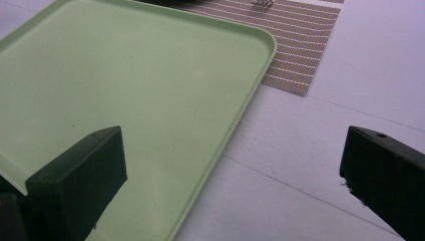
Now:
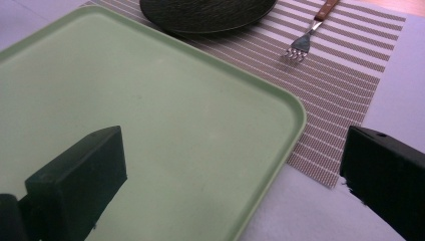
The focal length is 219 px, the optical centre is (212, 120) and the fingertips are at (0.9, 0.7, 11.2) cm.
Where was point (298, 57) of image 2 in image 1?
[268, 2]
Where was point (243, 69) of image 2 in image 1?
[219, 18]
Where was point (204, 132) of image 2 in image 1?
[192, 73]
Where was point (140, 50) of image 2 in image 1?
[126, 21]
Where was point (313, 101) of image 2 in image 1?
[283, 36]
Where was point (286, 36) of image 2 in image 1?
out of view
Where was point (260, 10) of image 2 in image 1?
out of view
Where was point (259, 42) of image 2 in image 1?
out of view
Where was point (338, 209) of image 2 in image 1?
[311, 110]
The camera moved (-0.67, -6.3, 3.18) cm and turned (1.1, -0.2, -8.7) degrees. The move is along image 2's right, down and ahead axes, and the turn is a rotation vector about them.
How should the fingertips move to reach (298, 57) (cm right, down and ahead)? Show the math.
Same point in image 1: (268, 2)
Lens distortion: small
With the camera's turn undone = (268, 2) rotated by (-1.1, 0.2, 8.7) degrees = (285, 17)
Parallax in y = 17 - 57 = -40 px
Pixels from centre = 17 - 120 = -103 px
Depth = (focal length * move down - pixels from centre * move ahead) / parallax = (219 * (-6.3) - (-103) * 3.18) / (-40) = (-1379.7 - (-327.54)) / (-40) = -1052.16 / (-40) = 26.3 cm
Right of the camera = (x - centre x) * depth / focal length = (298 - 212) * 26.3 / 219 = 10.3 cm
Down from the camera = (y - centre y) * depth / focal length = (57 - 120) * 26.3 / 219 = -7.6 cm
Offset = (right, down, depth) - fingertips = (10.3, -7.6, 26.3) - (0.9, 0.7, 11.2) = (9.4, -8.3, 15.1) cm
If I closed now, would that point be between the fingertips? no
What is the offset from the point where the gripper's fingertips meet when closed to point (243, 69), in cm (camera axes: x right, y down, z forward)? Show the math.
Same point in image 1: (219, 18)
Lens distortion: small
With the camera's turn undone = (219, 18) rotated by (-1.1, 0.2, 8.7) degrees = (235, 25)
Parallax in y = 25 - 69 = -44 px
Pixels from centre = 25 - 120 = -95 px
Depth = (focal length * move down - pixels from centre * move ahead) / parallax = (219 * (-6.3) - (-95) * 3.18) / (-44) = (-1379.7 - (-302.1)) / (-44) = -1077.6 / (-44) = 24.5 cm
Right of the camera = (x - centre x) * depth / focal length = (243 - 212) * 24.5 / 219 = 3.5 cm
Down from the camera = (y - centre y) * depth / focal length = (69 - 120) * 24.5 / 219 = -5.7 cm
Offset = (right, down, depth) - fingertips = (3.5, -5.7, 24.5) - (0.9, 0.7, 11.2) = (2.6, -6.4, 13.3) cm
If I closed now, would that point be between the fingertips? no
